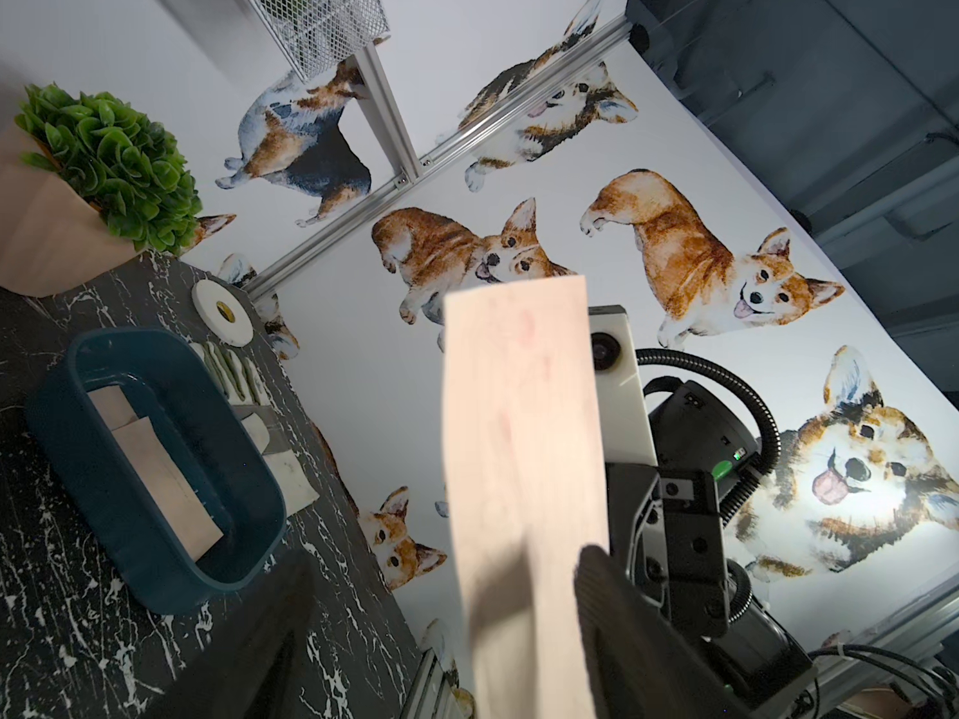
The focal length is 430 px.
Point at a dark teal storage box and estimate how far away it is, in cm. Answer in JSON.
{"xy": [140, 358], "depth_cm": 44.5}
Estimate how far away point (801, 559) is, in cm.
67.4
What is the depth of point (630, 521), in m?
0.17
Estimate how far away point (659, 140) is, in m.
0.86
